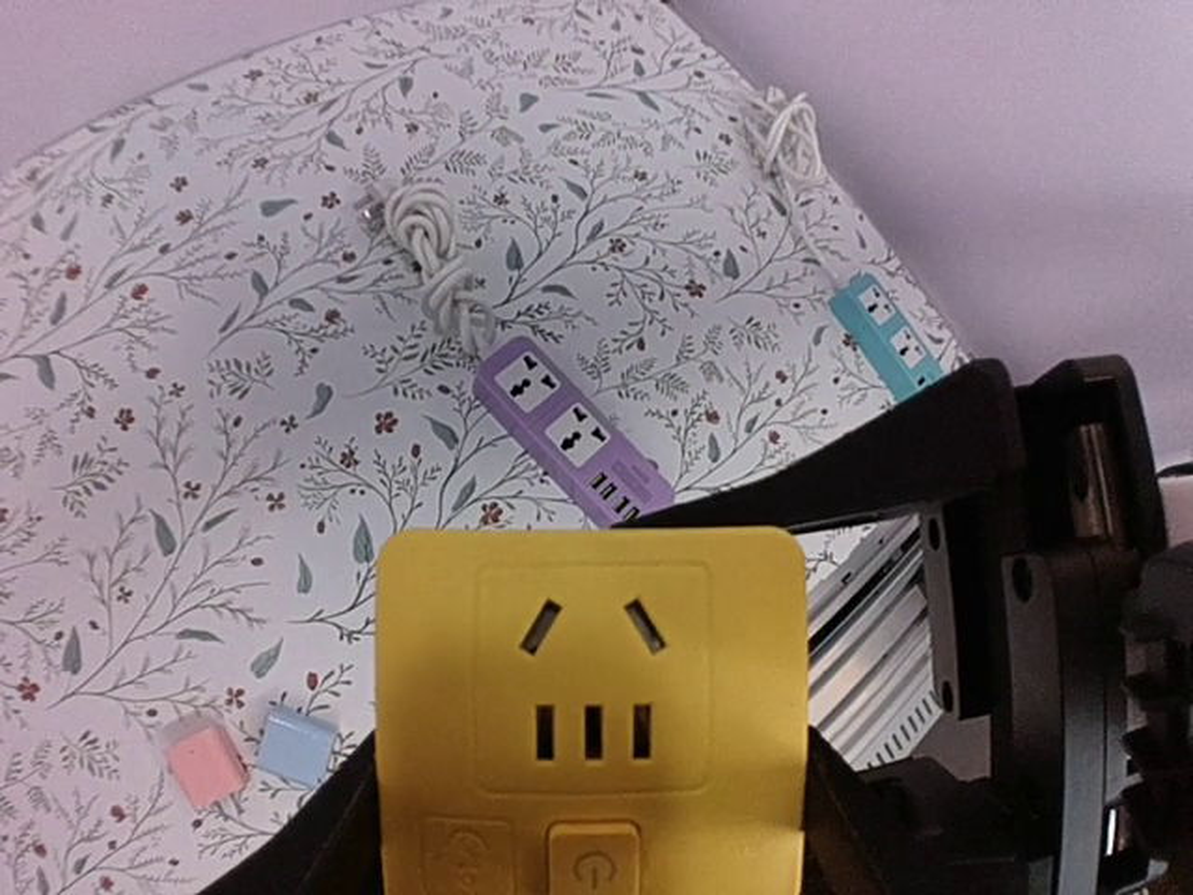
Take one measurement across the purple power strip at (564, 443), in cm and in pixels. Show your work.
Actual span: about 5.2 cm
Edge pixels: (543, 465), (598, 412)
Span in the image = sqrt((598 - 543)^2 + (465 - 412)^2) = 76 px
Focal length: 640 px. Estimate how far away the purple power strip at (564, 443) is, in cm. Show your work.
Depth = focal length * actual span / span in the image = 640 * 5.2 / 76 = 43.8 cm
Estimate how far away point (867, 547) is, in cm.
49.8
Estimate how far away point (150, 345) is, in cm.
39.0
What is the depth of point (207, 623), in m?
0.349
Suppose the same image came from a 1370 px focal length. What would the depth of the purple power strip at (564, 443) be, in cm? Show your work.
Depth = focal length * actual span / span in the image = 1370 * 5.2 / 76 = 93.7 cm
